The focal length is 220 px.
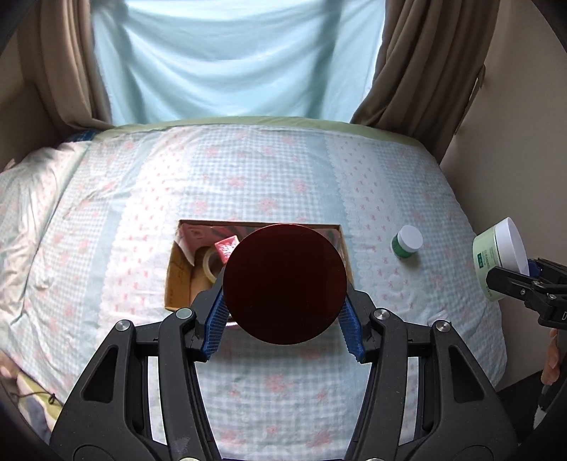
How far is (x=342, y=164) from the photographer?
650 mm

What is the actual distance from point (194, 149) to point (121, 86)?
27.85 inches

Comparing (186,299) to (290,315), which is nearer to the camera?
(290,315)

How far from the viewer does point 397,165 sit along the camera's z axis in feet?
2.230

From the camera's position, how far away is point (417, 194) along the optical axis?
0.613 m

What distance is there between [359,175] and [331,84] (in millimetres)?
533

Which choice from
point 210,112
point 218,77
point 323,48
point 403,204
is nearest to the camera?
point 403,204

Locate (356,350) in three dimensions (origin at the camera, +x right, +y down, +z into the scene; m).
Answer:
(0.027, 0.050, 0.068)

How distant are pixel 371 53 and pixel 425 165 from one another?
21.31 inches

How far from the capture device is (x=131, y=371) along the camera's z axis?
44 millimetres

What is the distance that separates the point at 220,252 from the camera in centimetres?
35.1

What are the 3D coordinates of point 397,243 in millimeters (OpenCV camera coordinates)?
(276, 63, 483)

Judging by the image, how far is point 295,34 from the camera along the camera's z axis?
0.655m

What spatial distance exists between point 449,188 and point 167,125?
112.0cm

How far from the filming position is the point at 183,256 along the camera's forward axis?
0.385 meters

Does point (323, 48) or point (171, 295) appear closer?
point (171, 295)

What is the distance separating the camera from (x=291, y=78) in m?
0.831

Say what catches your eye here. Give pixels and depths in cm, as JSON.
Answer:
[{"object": "tape roll", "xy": [209, 262], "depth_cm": 40.2}]
